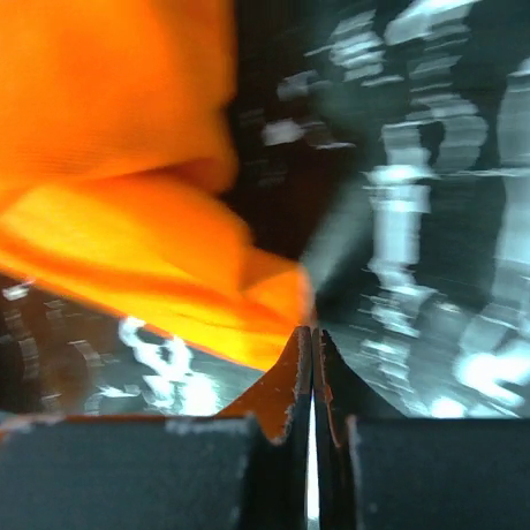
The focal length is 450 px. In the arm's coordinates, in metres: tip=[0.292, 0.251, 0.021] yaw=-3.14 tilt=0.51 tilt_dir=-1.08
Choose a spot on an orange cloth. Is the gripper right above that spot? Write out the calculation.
Orange cloth: at (88, 154)
Going straight down, the gripper lands at: (319, 325)
Error right in the picture ≈ -0.060 m
Error up in the picture ≈ 0.060 m
Picture right, in the arm's axes = (cos(yaw), sin(yaw)) = (cos(-3.14), sin(-3.14)) = (-1.000, -0.002)
Picture up, in the arm's axes = (-sin(yaw), cos(yaw)) = (0.002, -1.000)
Move = error right × picture right + error up × picture up = -0.060 × (-1.000, -0.002) + 0.060 × (0.002, -1.000) = (0.060, -0.060) m
New position = tip + move = (0.292, 0.251) + (0.060, -0.060) = (0.352, 0.191) m
Distance to move = √(0.060² + (-0.060)²) = 0.085 m
Lined up (within 0.02 m)? 0.085 ≥ 0.02, so no
